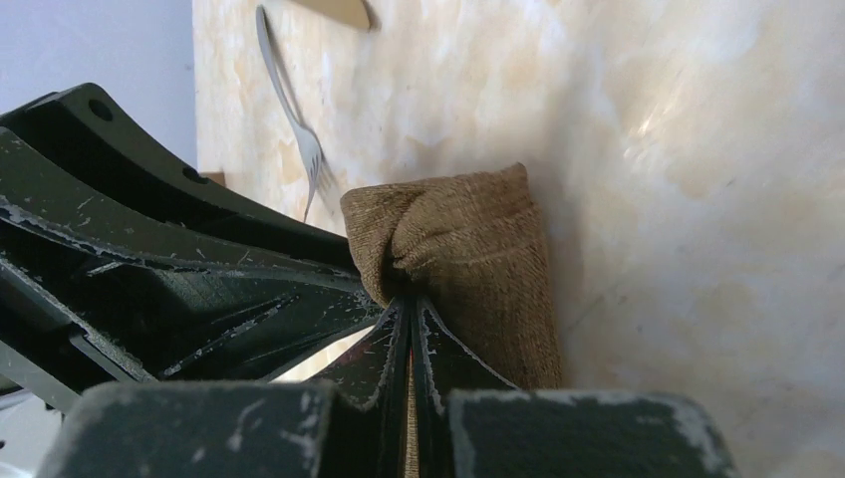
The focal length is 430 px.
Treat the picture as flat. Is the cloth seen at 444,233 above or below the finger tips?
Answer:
above
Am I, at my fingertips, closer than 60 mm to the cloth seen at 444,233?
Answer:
yes
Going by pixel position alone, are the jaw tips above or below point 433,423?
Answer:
above
